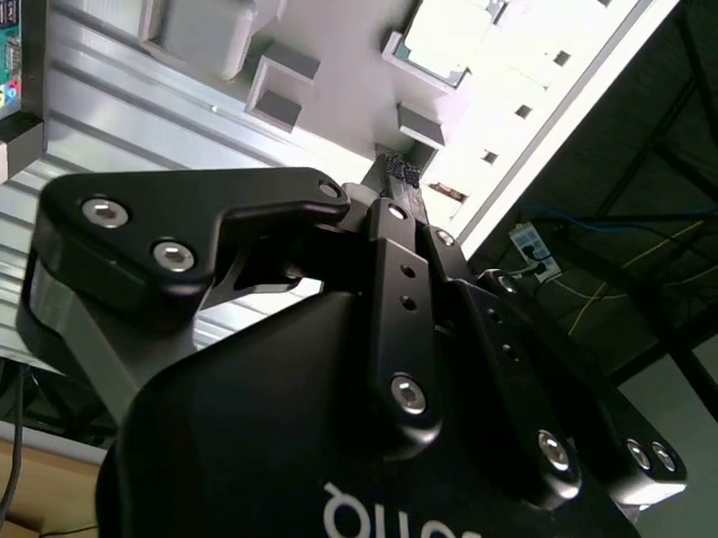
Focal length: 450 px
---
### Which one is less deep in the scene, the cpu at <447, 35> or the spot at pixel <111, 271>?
The spot at pixel <111, 271>.

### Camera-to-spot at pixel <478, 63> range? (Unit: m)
The spot at pixel <478, 63> sits about 0.289 m away.

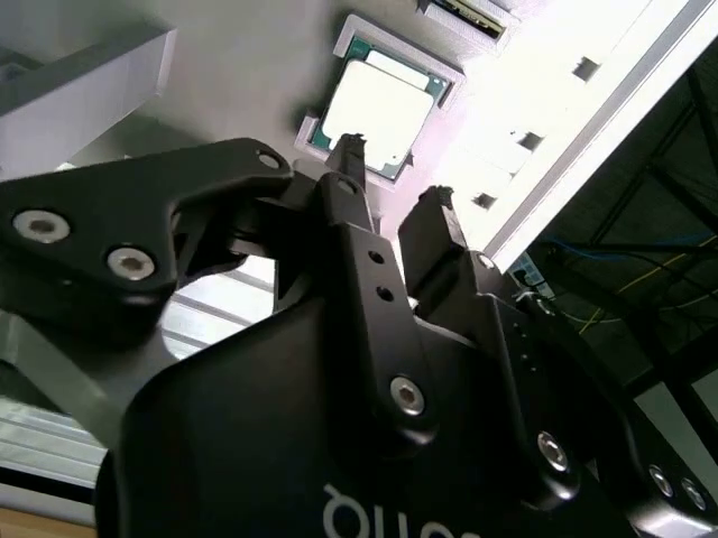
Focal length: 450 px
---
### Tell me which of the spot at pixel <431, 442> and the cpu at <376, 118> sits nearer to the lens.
I'd say the spot at pixel <431, 442>.

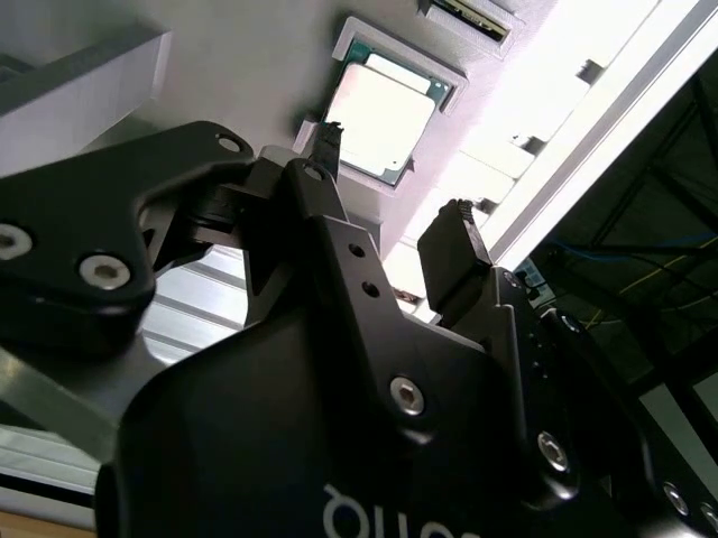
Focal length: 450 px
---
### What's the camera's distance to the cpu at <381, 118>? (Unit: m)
Around 0.197 m.

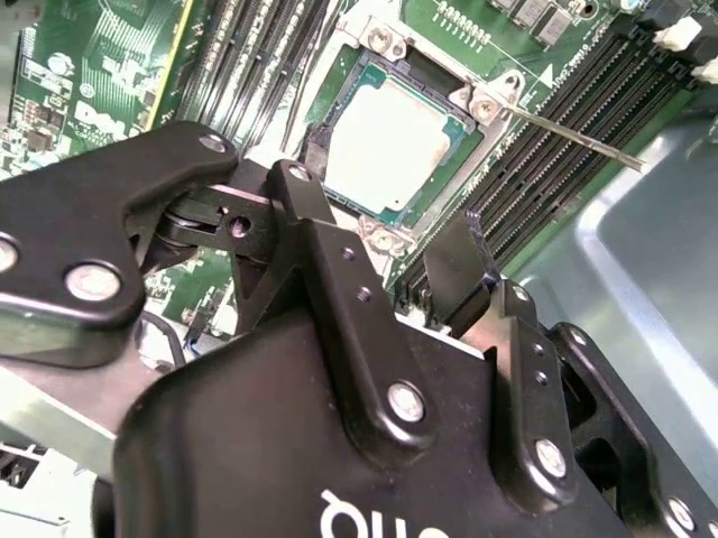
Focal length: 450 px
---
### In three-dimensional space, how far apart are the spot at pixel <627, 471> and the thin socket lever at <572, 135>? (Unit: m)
Just about 0.095 m.

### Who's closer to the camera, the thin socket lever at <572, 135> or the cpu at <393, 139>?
The thin socket lever is in front.

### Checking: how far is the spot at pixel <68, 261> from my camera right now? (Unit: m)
0.062 m from the camera.

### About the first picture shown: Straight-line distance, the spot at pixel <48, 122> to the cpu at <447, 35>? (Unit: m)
I get 0.293 m.

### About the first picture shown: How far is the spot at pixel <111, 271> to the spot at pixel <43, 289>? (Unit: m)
0.019 m or so.

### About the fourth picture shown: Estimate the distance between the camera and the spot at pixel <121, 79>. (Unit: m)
0.172 m or so.

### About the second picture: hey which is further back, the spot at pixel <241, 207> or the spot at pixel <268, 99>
The spot at pixel <268, 99>, it's more distant.

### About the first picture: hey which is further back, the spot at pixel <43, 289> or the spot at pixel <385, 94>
The spot at pixel <385, 94>.

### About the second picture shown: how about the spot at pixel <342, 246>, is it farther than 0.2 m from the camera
no

